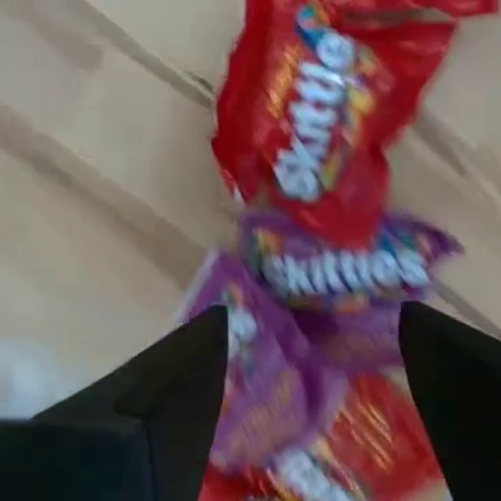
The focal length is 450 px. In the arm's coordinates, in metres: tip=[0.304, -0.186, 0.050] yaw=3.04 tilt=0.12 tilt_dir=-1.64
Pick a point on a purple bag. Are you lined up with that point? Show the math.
Purple bag: at (341, 272)
Spot straight below the gripper: (309, 279)
Offset right in the image ~ 0.011 m
Offset up in the image ~ 0.002 m
Image right, in the arm's axes = (cos(yaw), sin(yaw)) = (cos(3.04), sin(3.04)) = (-0.995, 0.101)
Image up, in the arm's axes = (-sin(yaw), cos(yaw)) = (-0.101, -0.995)
Move = offset right * image right + offset up * image up = 0.011 * (-0.995, 0.101) + 0.002 * (-0.101, -0.995) = (-0.011, -0.001) m
Target = tip + move = (0.304, -0.186) + (-0.011, -0.001) = (0.293, -0.187) m
Distance to move = sqrt((-0.011)**2 + (-0.001)**2) = 0.011 m
Lined up (within 0.02 m)? 0.011 < 0.02, so yes
